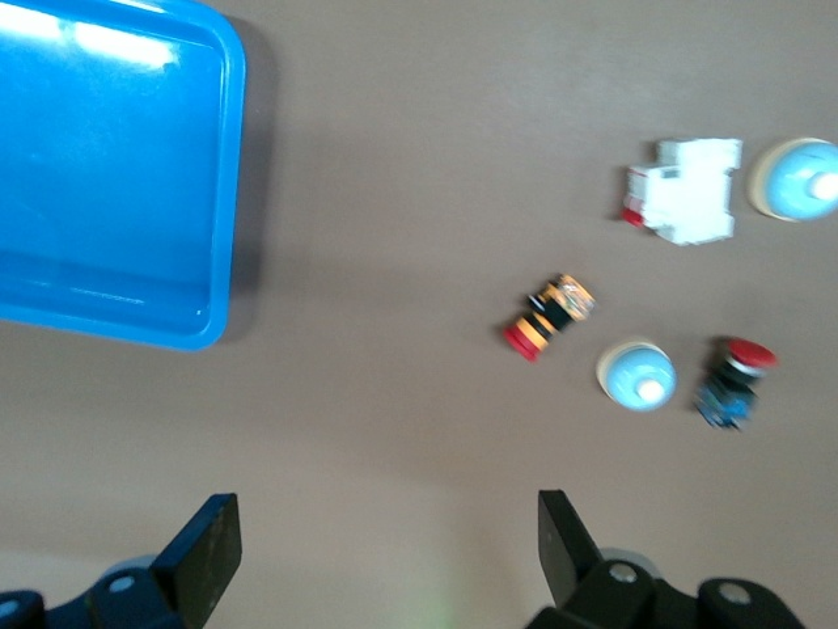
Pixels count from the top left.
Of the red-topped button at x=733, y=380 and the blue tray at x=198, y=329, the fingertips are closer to the blue tray.
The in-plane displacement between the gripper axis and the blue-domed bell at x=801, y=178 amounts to 30.0 cm to the right and 13.8 cm up.
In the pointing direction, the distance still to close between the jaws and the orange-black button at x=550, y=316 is 26.5 cm.
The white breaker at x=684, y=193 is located 34.0 cm from the end effector's fingertips.
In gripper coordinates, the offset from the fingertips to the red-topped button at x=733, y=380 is 29.5 cm to the right, 3.2 cm down and 28.6 cm forward.
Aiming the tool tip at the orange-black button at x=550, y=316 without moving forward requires 12.1 cm to the right and 2.9 cm up.
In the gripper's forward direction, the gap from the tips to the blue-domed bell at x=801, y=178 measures 23.0 cm.
